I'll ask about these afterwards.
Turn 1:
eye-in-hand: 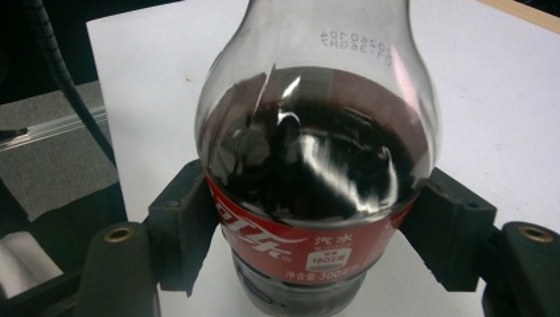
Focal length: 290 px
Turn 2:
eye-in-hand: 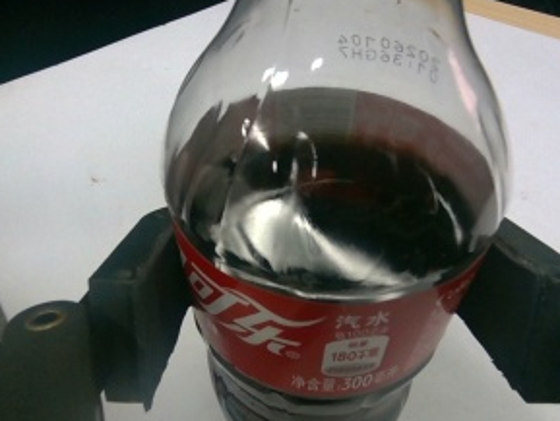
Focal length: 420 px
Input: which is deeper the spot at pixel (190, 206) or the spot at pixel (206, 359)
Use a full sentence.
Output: Of the pair the spot at pixel (190, 206) and the spot at pixel (206, 359), the one farther out is the spot at pixel (206, 359).
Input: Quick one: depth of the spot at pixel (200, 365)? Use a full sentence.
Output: By my estimate, the spot at pixel (200, 365) is 8.0 in from the camera.
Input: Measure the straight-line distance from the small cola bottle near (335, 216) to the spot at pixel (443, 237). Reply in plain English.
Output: Straight-line distance, the small cola bottle near (335, 216) to the spot at pixel (443, 237): 0.7 in.
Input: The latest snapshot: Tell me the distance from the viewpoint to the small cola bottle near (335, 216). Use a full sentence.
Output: Seen from the camera, the small cola bottle near (335, 216) lies at a depth of 2.5 in.
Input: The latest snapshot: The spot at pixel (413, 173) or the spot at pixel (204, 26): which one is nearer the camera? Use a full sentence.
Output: From the camera's viewpoint, the closer of the spot at pixel (413, 173) and the spot at pixel (204, 26) is the spot at pixel (413, 173).
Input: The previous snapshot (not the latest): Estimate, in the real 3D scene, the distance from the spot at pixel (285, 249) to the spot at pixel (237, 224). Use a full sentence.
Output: Going straight from the spot at pixel (285, 249) to the spot at pixel (237, 224) covers 0.5 in.
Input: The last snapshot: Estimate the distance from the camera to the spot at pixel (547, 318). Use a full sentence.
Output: The camera's distance to the spot at pixel (547, 318) comes out to 2.8 in.
